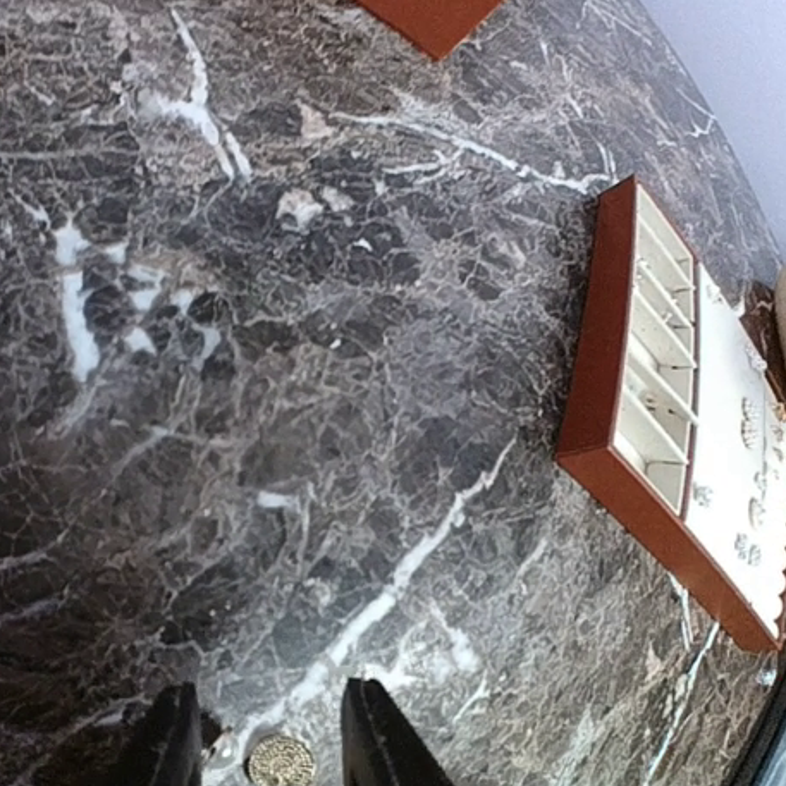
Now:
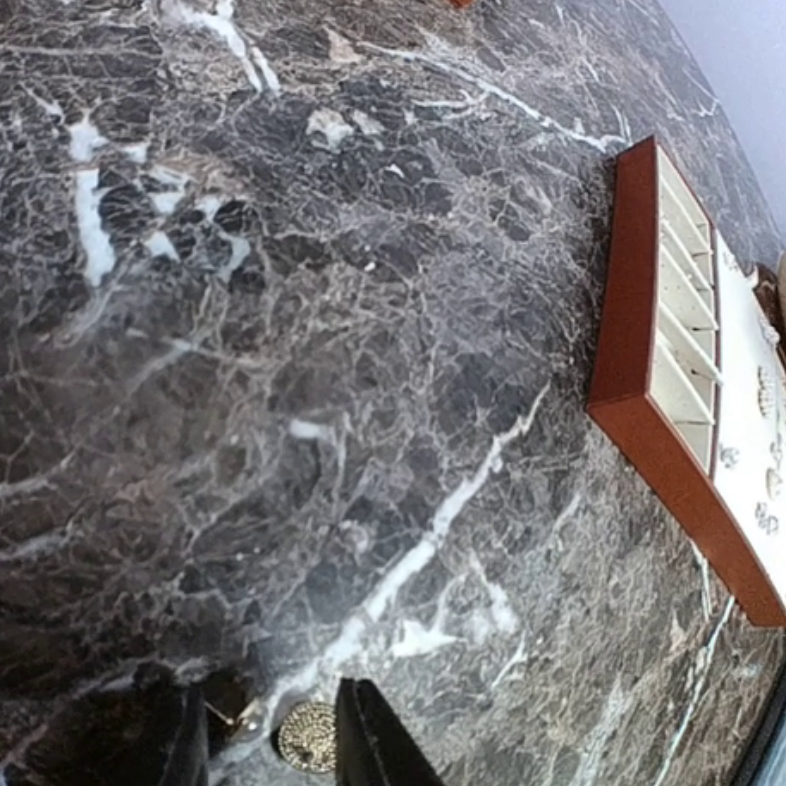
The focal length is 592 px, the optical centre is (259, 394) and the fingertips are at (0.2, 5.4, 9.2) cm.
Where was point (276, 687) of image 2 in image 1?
[246, 723]
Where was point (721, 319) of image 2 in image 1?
[700, 356]
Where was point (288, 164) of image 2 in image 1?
[257, 250]
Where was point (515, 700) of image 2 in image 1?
[477, 732]
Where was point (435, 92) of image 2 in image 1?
[408, 156]
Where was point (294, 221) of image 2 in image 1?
[263, 306]
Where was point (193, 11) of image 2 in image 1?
[169, 100]
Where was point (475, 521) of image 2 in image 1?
[436, 573]
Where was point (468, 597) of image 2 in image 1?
[428, 641]
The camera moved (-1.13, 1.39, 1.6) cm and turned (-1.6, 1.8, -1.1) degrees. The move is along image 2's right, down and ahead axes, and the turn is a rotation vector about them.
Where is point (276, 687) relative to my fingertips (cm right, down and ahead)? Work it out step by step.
Same point in image 1: (246, 723)
Lens distortion: noticeable, but triangulation still works here
With the camera's turn undone = (246, 723) rotated by (1.6, -1.8, 1.1) degrees = (222, 702)
Disparity in x = 222 - 276 = -54 px
Pixels from centre = 222 - 259 = -37 px
Depth = (focal length · move right - pixels from centre · move ahead) / disparity = (592 · (-1.13) - (-37) · 1.6) / (-54) = (-668.96 - (-59.2)) / (-54) = -609.76 / (-54) = 11.3 cm
Right of the camera ≈ 0.4 cm
Down from the camera ≈ 6.1 cm
Offset = (right, down, depth) - fingertips = (0.4, 6.1, 11.3) - (0.2, 5.4, 9.2) = (0.2, 0.7, 2.1) cm
Between the fingers? no
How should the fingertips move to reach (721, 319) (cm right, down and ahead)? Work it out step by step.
Same point in image 1: (700, 356)
Lens distortion: too large to triangulate
Depth ≈ 20.5 cm
Right of the camera ≈ 20.5 cm
Down from the camera ≈ -3.4 cm
Offset = (right, down, depth) - fingertips = (20.5, -3.4, 20.5) - (0.2, 5.4, 9.2) = (20.3, -8.8, 11.3) cm
Between the fingers? no
